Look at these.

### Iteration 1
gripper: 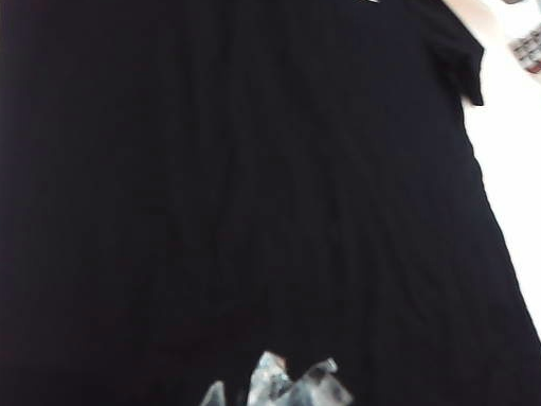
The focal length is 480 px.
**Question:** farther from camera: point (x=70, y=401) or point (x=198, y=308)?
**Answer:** point (x=198, y=308)

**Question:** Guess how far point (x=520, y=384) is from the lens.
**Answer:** 41.5 centimeters

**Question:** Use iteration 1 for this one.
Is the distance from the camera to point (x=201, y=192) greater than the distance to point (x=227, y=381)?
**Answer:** yes

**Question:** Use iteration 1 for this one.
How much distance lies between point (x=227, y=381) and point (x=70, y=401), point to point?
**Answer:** 7.9 centimeters


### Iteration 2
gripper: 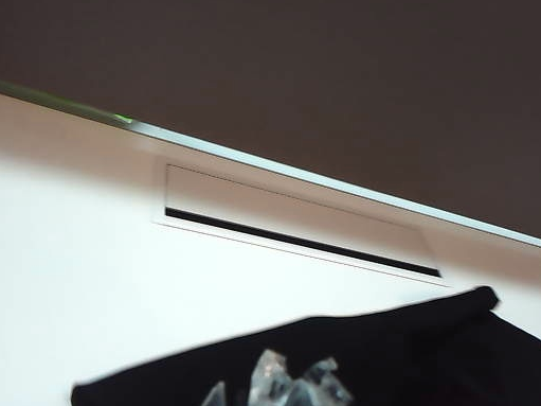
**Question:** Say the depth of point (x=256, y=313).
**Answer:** 45.3 centimeters


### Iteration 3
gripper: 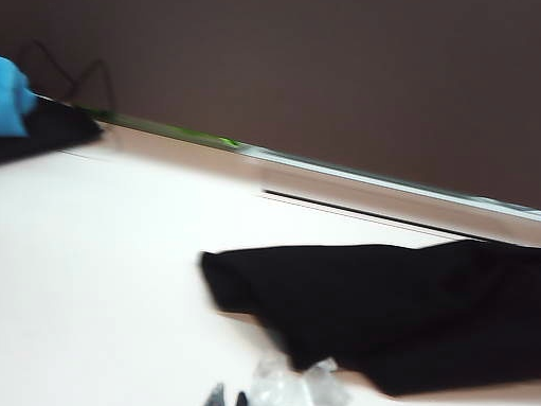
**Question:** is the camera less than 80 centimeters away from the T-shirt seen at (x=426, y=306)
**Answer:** yes

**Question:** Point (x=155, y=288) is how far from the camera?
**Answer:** 40.5 centimeters

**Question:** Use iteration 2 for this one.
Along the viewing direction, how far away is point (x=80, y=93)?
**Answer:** 56.6 centimeters

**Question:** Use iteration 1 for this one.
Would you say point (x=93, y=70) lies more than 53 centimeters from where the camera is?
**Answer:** no

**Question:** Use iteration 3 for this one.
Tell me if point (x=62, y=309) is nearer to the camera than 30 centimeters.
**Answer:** no

